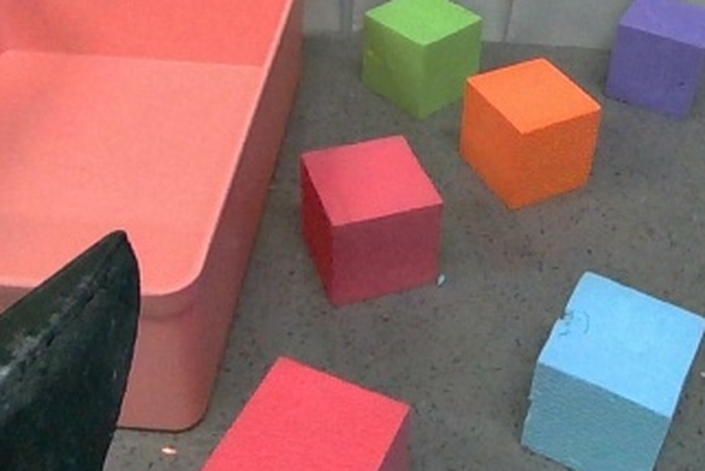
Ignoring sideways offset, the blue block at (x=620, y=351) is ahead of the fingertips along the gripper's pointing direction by 19.0 cm.
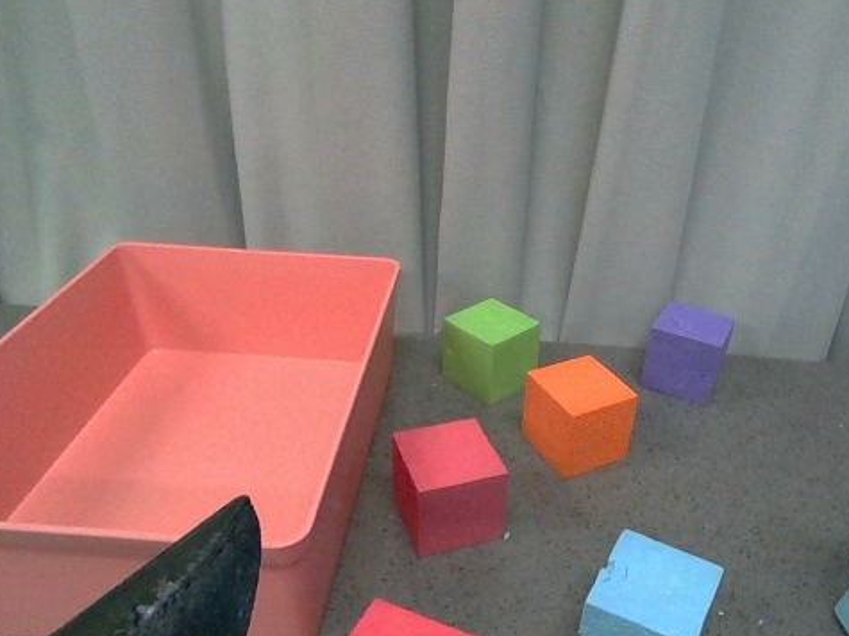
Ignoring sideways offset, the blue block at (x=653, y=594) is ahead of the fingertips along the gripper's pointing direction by 19.0 cm.
